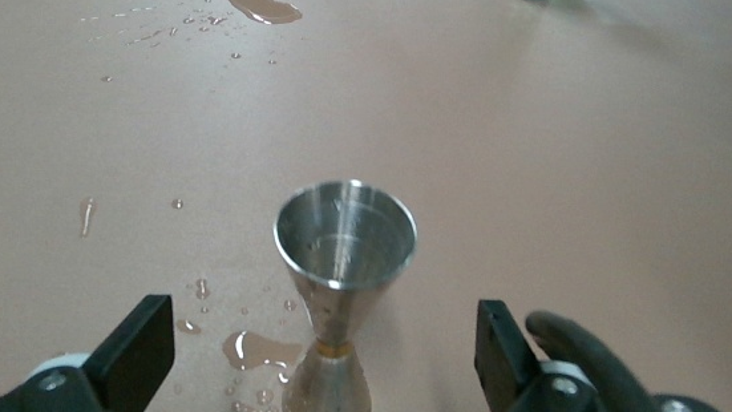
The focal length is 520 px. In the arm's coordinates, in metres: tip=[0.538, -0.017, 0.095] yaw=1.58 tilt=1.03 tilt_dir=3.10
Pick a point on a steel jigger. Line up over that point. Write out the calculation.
Steel jigger: at (339, 303)
Spot straight below the gripper: (325, 325)
Error right in the picture ≈ 0.005 m
Error up in the picture ≈ 0.004 m
Picture right, in the arm's axes = (cos(yaw), sin(yaw)) = (cos(1.58), sin(1.58)) = (-0.009, 1.000)
Picture up, in the arm's axes = (-sin(yaw), cos(yaw)) = (-1.000, -0.009)
Move = error right × picture right + error up × picture up = 0.005 × (-0.009, 1.000) + 0.004 × (-1.000, -0.009) = (-0.004, 0.005) m
Goal = tip + move = (0.538, -0.017) + (-0.004, 0.005) = (0.534, -0.012) m
Length of the move = √((-0.004)² + 0.005²) = 0.006 m
Lined up already (within 0.02 m)? 0.006 < 0.02, so yes
